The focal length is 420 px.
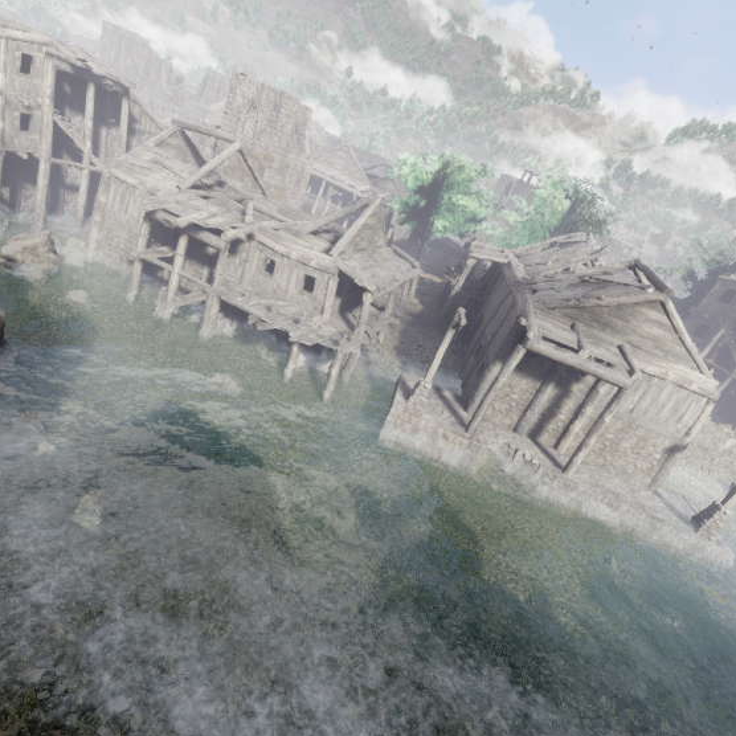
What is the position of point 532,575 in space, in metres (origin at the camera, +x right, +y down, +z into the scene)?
(5.61, 7.00, 14.33)

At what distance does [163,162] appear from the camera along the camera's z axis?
23.5 metres

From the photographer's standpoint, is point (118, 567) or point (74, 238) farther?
point (74, 238)

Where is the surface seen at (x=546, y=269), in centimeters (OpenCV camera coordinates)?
(1055, -583, 2453)

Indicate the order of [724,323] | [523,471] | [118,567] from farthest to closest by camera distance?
[724,323] → [523,471] → [118,567]

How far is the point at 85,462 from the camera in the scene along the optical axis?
12.5 meters

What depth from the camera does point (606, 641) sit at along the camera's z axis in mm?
12851

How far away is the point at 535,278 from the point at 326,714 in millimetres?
19367

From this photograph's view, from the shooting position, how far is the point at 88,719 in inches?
291

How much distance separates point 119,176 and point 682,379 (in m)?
29.9

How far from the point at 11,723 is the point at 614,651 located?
14.5 m

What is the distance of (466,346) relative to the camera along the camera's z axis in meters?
27.2

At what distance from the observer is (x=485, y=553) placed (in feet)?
47.6

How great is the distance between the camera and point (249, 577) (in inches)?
431

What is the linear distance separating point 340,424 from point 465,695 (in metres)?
10.7

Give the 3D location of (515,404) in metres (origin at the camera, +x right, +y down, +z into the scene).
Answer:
(7.11, 1.73, 20.10)

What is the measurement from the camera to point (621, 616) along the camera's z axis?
1400 centimetres

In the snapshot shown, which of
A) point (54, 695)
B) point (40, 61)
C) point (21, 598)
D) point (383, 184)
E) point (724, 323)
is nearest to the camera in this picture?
point (54, 695)

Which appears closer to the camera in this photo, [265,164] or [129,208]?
[129,208]

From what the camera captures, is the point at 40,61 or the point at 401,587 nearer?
the point at 401,587

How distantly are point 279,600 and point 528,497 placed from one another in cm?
1190

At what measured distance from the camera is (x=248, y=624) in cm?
988

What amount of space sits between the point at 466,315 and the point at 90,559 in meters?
27.2
